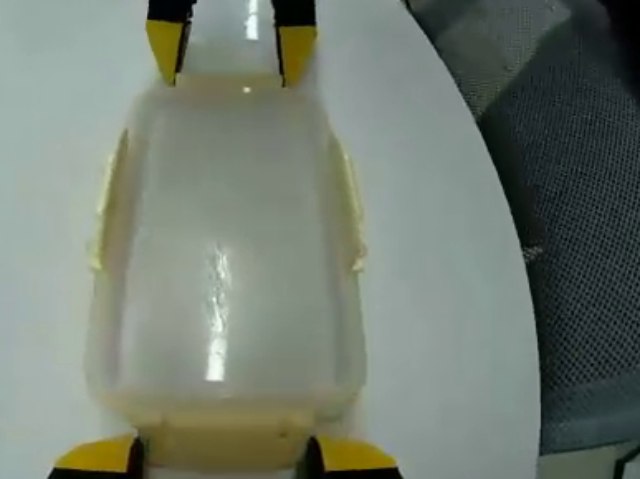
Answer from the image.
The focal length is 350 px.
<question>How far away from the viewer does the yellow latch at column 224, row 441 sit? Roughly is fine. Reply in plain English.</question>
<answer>The photo places the yellow latch at column 224, row 441 at a depth of 111 millimetres.</answer>
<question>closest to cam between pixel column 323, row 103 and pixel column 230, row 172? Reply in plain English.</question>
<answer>Between pixel column 323, row 103 and pixel column 230, row 172, the one closer to the camera is pixel column 230, row 172.</answer>
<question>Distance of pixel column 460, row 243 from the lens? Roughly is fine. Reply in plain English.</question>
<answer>The camera is separated from pixel column 460, row 243 by 180 millimetres.</answer>
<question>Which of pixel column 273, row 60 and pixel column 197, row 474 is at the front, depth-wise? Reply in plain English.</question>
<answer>Looking at pixel column 273, row 60 and pixel column 197, row 474, what sits nearer the lens is pixel column 197, row 474.</answer>
